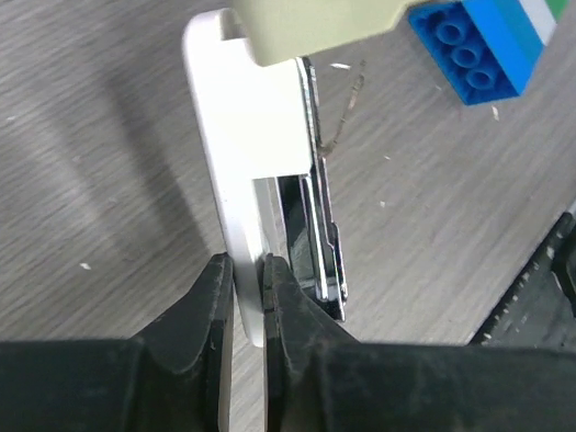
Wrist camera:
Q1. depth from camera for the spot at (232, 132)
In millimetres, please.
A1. 126mm

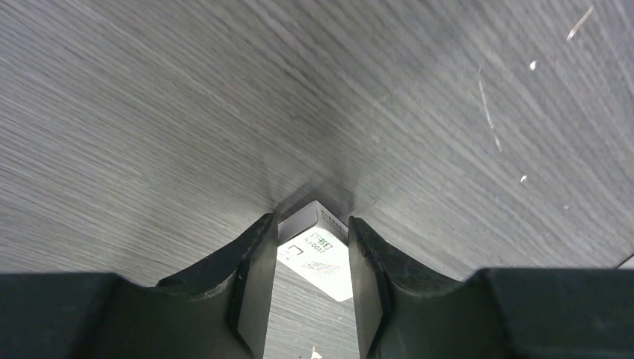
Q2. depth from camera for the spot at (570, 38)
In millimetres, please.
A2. 115mm

